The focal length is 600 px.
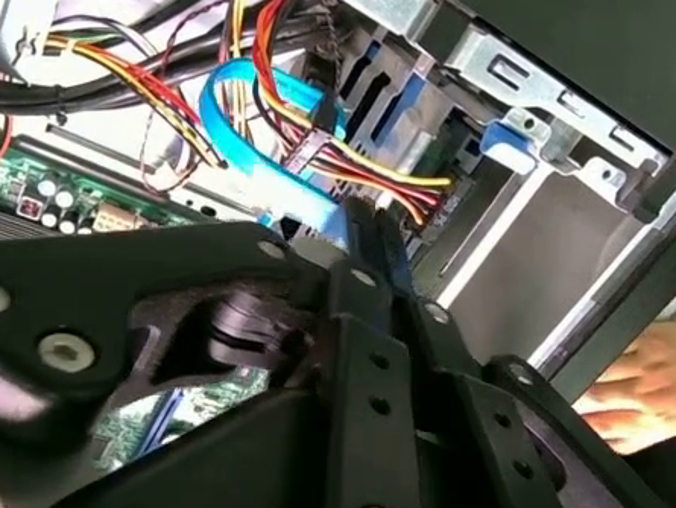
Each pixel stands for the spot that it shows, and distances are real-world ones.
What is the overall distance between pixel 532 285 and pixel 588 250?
36 millimetres

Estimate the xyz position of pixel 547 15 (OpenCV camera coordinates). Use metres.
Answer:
(0.051, -0.058, 0.150)

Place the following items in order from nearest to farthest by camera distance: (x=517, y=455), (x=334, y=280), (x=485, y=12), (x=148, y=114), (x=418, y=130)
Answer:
1. (x=517, y=455)
2. (x=334, y=280)
3. (x=485, y=12)
4. (x=418, y=130)
5. (x=148, y=114)

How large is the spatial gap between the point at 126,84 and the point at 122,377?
0.603ft

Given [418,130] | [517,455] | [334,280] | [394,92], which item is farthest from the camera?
[394,92]

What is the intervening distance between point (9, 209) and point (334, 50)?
7.06 inches

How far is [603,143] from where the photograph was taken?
0.581 feet

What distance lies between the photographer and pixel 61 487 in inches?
2.61

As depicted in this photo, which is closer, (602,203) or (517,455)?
(517,455)

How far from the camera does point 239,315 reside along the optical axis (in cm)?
10.8

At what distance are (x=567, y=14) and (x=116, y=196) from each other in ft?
0.770

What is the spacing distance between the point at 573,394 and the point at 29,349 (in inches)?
7.97

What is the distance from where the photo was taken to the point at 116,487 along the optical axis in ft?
0.205

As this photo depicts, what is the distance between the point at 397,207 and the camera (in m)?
0.198

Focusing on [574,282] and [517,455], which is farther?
[574,282]

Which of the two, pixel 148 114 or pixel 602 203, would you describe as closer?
pixel 602 203

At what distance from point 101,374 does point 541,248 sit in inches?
8.95

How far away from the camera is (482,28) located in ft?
0.502

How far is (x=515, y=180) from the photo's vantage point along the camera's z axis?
0.639 ft

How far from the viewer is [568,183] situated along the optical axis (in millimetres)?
260

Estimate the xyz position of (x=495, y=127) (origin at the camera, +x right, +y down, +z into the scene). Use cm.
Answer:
(4.7, -3.7, 18.1)

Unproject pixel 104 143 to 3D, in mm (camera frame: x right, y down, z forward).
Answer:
(-118, -56, 304)

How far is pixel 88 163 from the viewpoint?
304 millimetres
